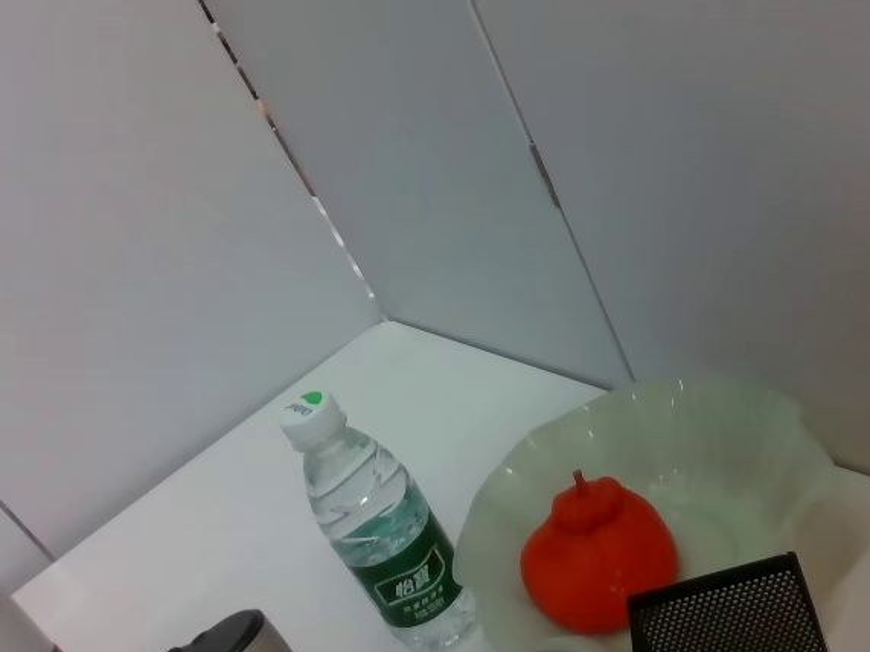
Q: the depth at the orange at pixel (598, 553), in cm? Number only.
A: 49.6
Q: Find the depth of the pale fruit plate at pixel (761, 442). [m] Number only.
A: 0.533
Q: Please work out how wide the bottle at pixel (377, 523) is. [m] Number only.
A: 0.059
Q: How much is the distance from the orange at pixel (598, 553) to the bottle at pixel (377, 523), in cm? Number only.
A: 12.3
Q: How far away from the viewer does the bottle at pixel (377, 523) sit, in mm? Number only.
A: 513
